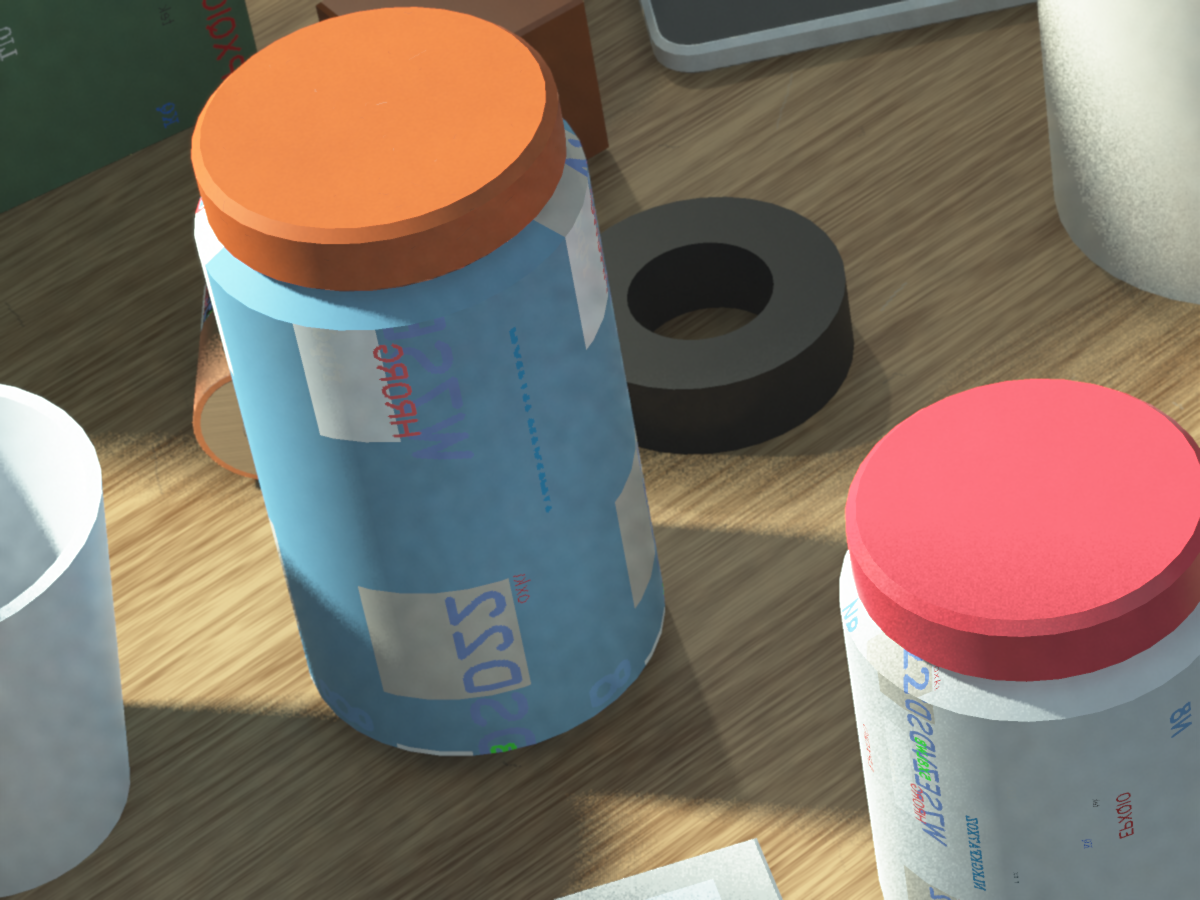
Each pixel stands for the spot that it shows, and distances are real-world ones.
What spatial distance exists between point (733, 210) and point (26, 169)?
17.6cm

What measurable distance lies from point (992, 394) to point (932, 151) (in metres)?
0.22

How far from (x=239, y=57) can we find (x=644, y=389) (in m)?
0.17

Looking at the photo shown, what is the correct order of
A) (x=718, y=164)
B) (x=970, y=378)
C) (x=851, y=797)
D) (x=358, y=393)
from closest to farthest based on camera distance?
1. (x=358, y=393)
2. (x=851, y=797)
3. (x=970, y=378)
4. (x=718, y=164)

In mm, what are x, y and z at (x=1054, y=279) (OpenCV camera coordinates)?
(100, -37, 946)

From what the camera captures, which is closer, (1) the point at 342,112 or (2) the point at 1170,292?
(1) the point at 342,112

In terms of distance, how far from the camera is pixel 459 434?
2.621 ft

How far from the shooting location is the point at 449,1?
976 mm

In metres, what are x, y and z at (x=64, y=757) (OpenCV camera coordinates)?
(-0.104, 0.060, 0.834)

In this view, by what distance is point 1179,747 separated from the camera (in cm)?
75.6

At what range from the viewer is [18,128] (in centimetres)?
100.2

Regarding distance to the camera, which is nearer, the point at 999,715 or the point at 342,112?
the point at 999,715

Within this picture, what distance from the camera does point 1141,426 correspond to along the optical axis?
0.76 metres

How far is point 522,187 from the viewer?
2.556 ft

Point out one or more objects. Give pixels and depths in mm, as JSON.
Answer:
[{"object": "jar", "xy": [1029, 647], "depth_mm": 732}]

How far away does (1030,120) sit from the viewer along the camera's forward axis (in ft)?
3.24

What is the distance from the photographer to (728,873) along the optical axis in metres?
0.80

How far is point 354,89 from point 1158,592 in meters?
0.18
